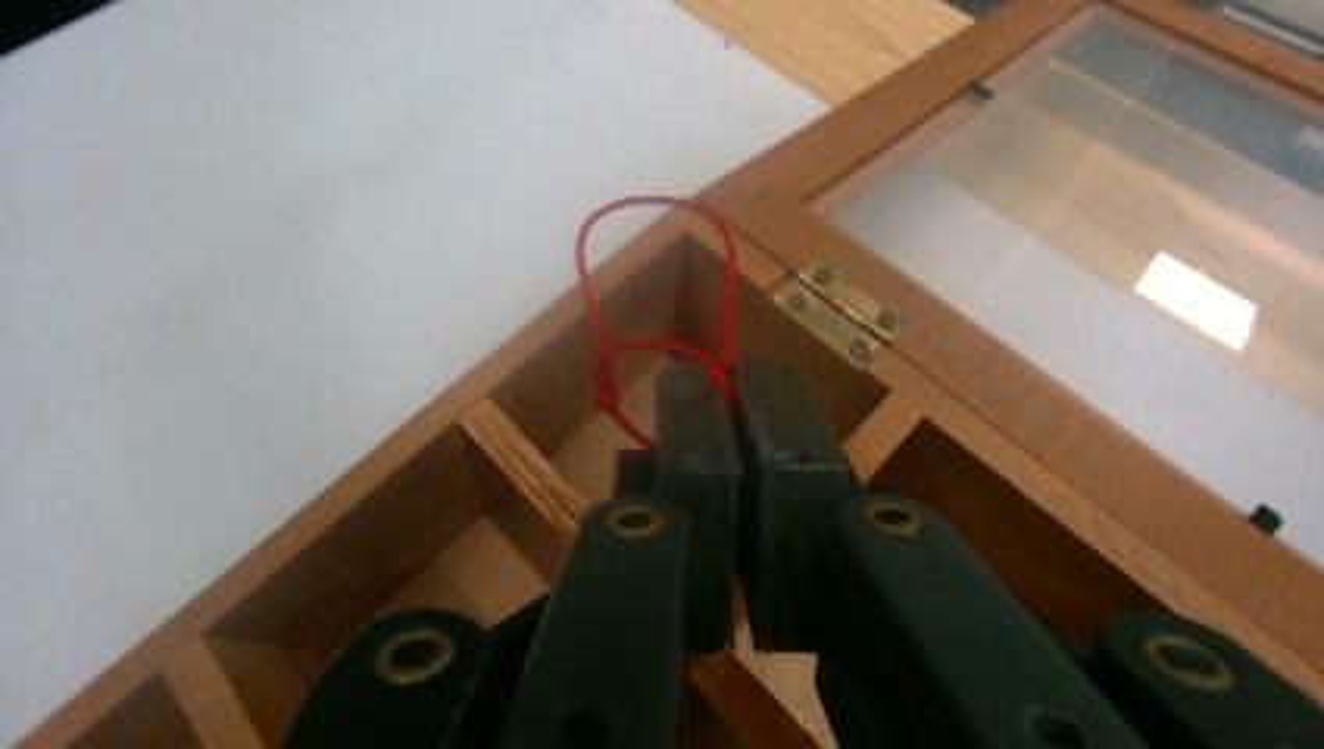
Q1. What's the biggest dimension of the little brass hinge, in millimeters? Roughly is fine.
A1. 24 mm

Q2. How far into the scene is the little brass hinge, counting from the camera, in millimeters? Roughly is fine.
A2. 140 mm

Q3. Tell me the distance between the camera and the wooden box. Use millimeters. Roughly is fine.
A3. 156 mm

